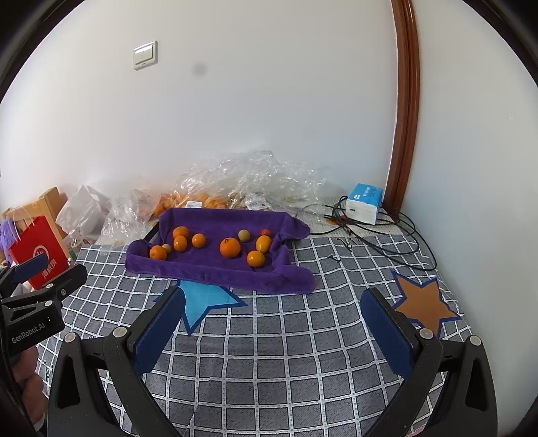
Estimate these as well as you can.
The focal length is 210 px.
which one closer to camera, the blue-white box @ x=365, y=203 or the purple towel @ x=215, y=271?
The purple towel is closer.
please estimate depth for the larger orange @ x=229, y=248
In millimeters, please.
Approximately 402 millimeters.
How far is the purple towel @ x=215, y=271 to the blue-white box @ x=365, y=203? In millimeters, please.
About 396 millimeters, straight-line.
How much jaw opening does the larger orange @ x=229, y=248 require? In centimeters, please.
I'd put it at 4.4 centimeters.
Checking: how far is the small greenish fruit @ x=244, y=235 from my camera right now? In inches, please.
Estimated at 17.7 inches.
